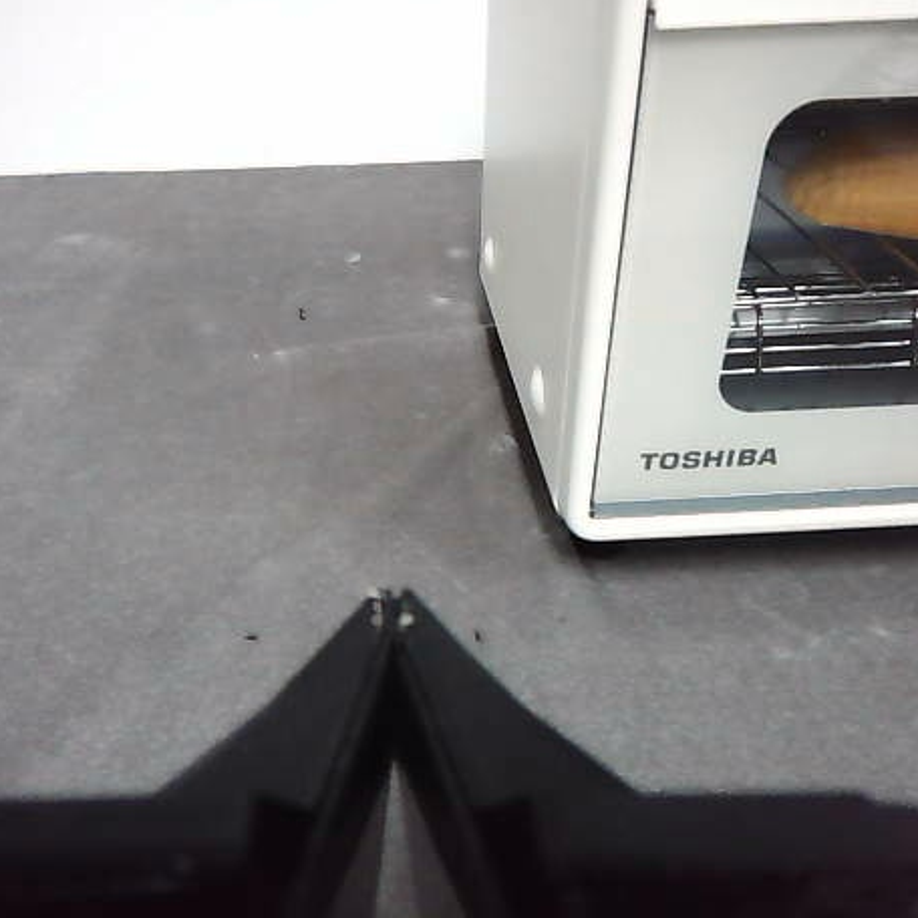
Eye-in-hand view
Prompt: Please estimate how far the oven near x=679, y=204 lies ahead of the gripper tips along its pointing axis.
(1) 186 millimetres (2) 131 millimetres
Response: 2

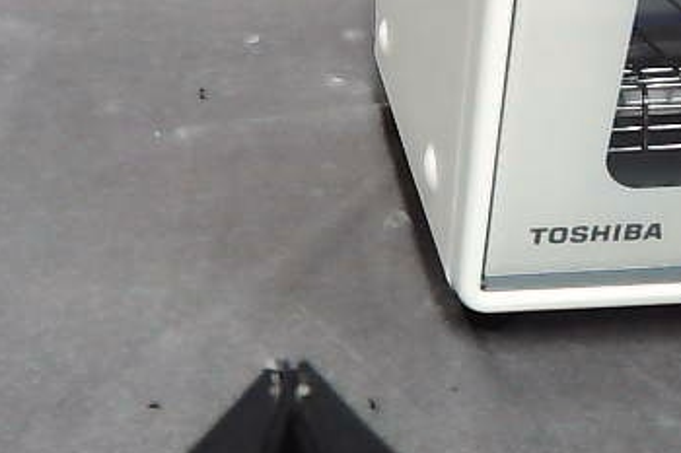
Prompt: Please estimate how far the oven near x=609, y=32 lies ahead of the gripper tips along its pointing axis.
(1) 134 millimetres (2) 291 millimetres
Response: 1

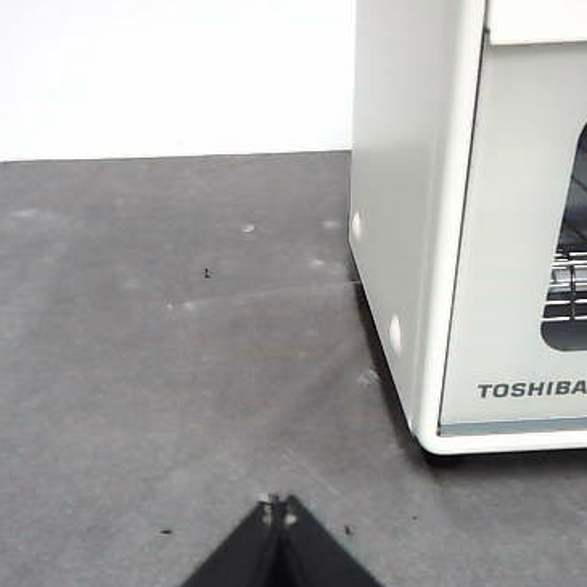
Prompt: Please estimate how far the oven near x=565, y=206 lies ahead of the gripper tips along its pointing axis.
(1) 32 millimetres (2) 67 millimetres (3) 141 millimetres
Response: 3

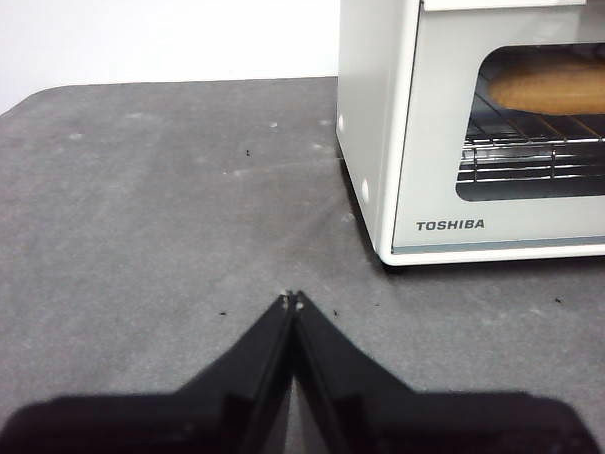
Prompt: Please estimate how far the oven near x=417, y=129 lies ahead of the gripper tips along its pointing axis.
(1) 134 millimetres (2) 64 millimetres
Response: 1

